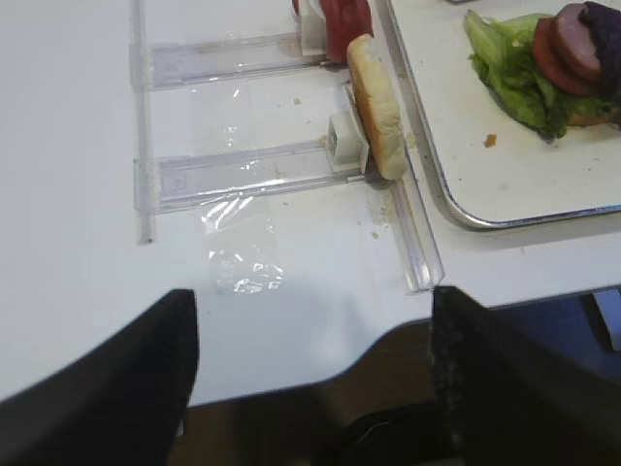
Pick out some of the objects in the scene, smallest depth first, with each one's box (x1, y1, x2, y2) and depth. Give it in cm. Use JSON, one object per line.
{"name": "bread slice", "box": [347, 34, 408, 180], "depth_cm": 25.3}
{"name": "white plastic block", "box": [327, 89, 370, 174], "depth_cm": 30.0}
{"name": "clear tape", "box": [201, 196, 283, 295], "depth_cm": 31.0}
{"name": "red object", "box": [534, 18, 598, 96], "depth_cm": 32.2}
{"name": "red object", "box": [320, 0, 373, 63], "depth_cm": 32.3}
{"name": "metal tray", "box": [391, 0, 621, 228], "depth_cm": 33.1}
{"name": "white plastic block", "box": [299, 0, 327, 56], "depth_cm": 33.5}
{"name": "bread slice", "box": [568, 108, 621, 127], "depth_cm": 33.9}

